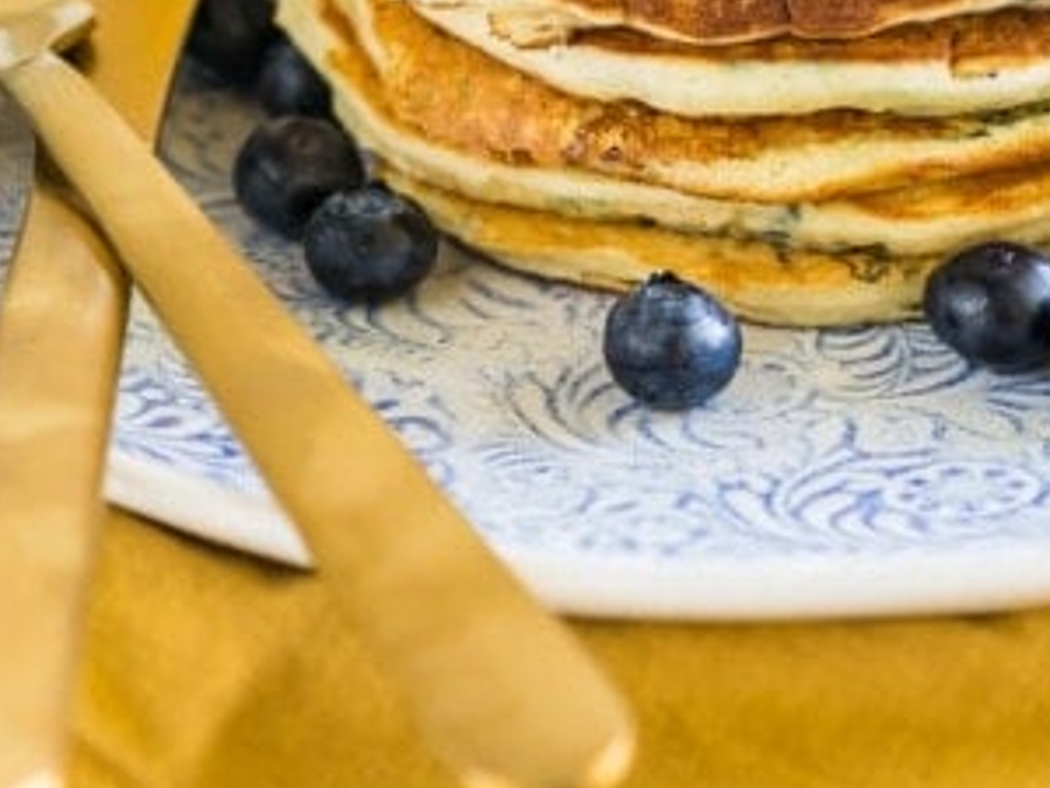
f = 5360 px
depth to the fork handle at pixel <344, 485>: 0.485 m
